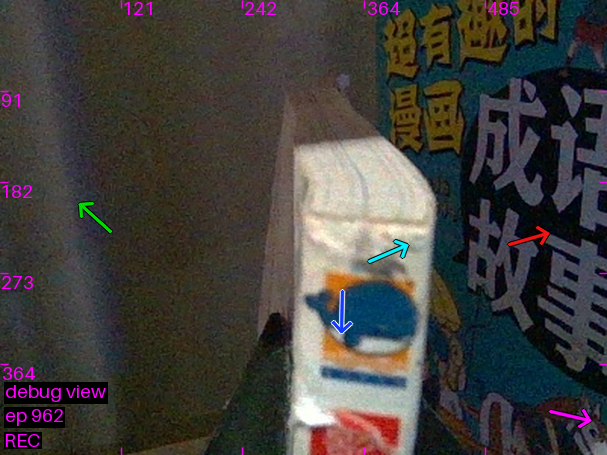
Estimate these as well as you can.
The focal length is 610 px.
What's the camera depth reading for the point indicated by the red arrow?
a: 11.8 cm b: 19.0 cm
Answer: b
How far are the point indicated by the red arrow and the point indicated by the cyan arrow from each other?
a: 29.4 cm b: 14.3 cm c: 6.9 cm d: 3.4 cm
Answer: b
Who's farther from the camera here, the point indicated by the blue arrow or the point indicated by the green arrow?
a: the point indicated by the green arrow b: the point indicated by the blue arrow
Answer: a
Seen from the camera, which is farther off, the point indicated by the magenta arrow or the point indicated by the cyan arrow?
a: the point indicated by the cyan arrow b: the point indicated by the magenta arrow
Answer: b
